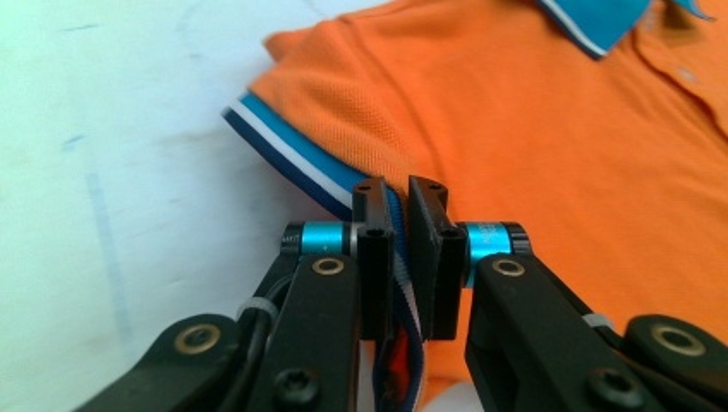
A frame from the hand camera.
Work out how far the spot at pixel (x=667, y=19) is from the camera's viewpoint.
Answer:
249 millimetres
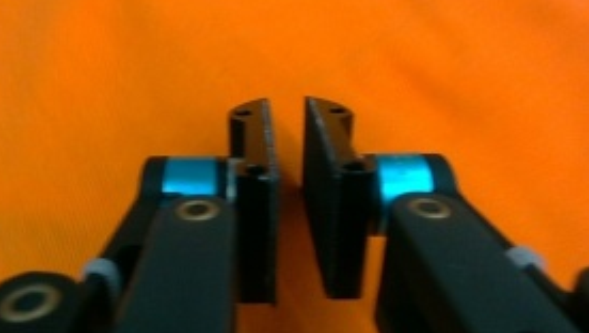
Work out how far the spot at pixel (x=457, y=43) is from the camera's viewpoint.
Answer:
147 millimetres
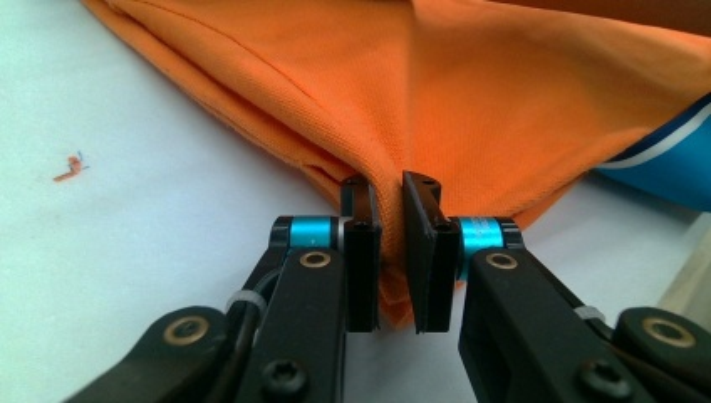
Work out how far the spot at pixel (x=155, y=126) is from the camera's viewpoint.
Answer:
136 millimetres
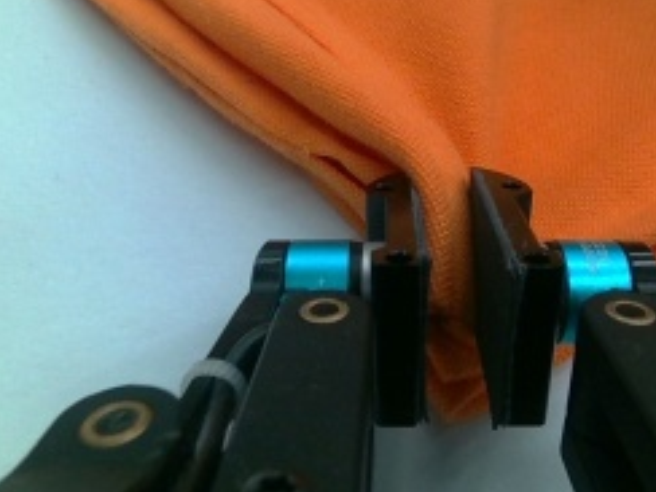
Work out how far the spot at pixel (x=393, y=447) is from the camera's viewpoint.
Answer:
94 millimetres
